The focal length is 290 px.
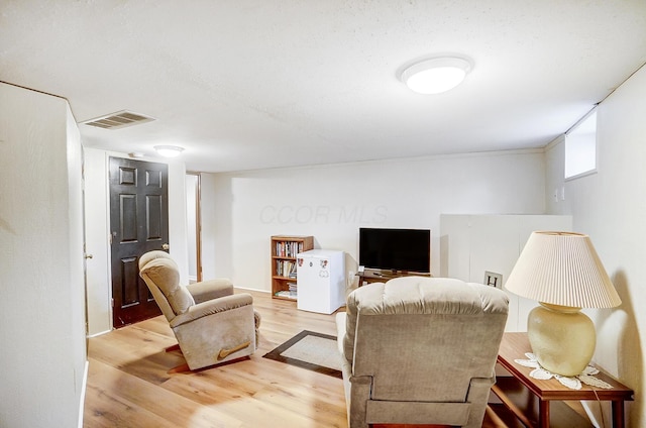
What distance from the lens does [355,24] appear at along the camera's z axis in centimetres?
113

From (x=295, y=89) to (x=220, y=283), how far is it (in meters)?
2.42

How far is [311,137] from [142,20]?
195cm

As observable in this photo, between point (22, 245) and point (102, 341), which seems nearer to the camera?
point (22, 245)

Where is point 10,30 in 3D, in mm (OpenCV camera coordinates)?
(-1206, -707, 1138)

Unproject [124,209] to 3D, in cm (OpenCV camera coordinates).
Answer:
(-244, -6, 363)

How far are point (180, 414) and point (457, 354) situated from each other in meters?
1.92

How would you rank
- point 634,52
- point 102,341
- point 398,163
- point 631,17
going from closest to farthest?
1. point 631,17
2. point 634,52
3. point 102,341
4. point 398,163

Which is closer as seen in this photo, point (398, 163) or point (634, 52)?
point (634, 52)

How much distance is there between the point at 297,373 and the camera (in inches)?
102

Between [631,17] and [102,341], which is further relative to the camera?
[102,341]

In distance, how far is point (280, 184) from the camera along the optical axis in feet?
16.8

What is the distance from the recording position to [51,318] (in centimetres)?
172

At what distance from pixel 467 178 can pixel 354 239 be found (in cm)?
180

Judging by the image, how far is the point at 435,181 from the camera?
13.3 ft

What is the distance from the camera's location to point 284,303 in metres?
4.64

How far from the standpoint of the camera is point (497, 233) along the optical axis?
2.82 m

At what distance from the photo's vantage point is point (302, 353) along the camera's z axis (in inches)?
117

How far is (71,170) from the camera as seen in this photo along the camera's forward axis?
6.44 ft

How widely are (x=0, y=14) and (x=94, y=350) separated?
10.2 ft

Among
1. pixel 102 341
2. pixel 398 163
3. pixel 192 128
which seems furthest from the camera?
pixel 398 163

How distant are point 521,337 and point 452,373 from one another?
931mm

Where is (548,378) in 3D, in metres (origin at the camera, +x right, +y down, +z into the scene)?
(1.21, 0.88, 1.58)
